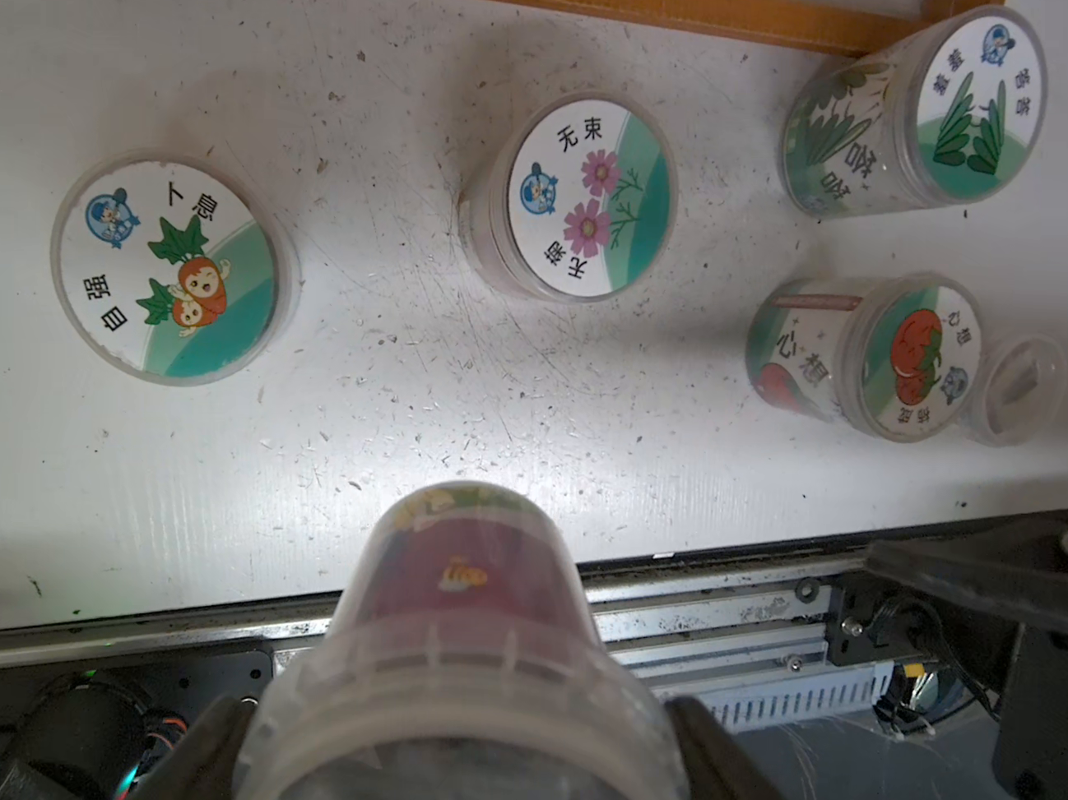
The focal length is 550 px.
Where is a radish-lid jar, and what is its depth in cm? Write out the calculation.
Pixel: (172, 268)
Endpoints: (86, 339), (245, 201)
Size in pixels = √((245 - 86)² + (339 - 201)²) = 211 px
Actual size ≈ 7.8 cm
Depth = focal length · actual size / size in pixels = 550 · 7.8 / 211 = 20.3 cm
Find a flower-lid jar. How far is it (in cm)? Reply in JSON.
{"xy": [587, 199], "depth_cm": 23.7}
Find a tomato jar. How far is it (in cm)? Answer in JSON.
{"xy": [869, 358], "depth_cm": 28.1}
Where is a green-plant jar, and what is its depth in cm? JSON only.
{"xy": [910, 108], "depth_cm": 26.4}
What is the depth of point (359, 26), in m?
0.282
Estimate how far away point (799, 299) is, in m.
0.333
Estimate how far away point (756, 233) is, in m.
0.350
